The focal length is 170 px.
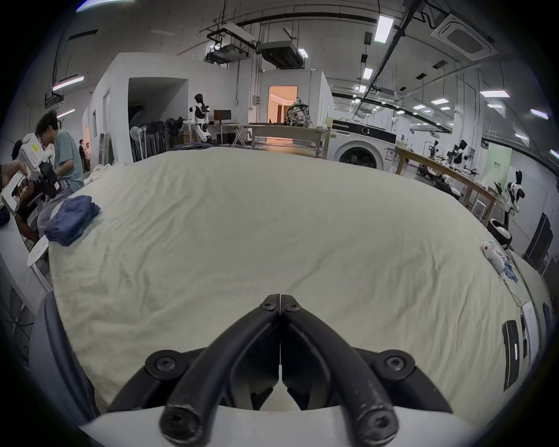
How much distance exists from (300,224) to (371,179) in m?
0.508

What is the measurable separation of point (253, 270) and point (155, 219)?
25.6cm

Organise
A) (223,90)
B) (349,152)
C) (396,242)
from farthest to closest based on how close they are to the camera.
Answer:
1. (223,90)
2. (349,152)
3. (396,242)

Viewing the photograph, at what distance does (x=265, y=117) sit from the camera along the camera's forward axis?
568.7cm

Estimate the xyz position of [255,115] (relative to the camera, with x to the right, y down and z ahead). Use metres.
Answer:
(-0.928, -4.159, 5.490)

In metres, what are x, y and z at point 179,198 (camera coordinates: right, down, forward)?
(-0.255, -0.064, 0.371)

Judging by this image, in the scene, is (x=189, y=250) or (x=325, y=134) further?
(x=325, y=134)

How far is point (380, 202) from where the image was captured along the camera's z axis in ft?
1.414

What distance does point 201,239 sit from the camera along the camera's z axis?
0.261m

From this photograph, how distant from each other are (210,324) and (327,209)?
0.323 meters

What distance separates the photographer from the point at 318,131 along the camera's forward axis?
4.399ft

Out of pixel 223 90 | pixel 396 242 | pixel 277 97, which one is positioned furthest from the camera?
pixel 277 97

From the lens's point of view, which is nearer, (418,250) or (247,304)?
(247,304)

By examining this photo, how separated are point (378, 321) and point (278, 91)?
287.84 inches

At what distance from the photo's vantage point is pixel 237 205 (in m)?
0.361

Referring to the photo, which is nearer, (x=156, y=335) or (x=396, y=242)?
(x=156, y=335)

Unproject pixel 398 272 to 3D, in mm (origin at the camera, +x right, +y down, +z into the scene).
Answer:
(194, 80, 217)

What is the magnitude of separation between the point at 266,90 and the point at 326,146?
5.857m

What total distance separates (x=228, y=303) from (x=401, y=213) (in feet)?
1.559

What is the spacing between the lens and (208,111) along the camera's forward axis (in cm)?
311.6

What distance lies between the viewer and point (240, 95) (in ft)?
15.660

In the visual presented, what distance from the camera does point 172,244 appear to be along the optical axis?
247 mm

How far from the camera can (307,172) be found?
60.7 cm
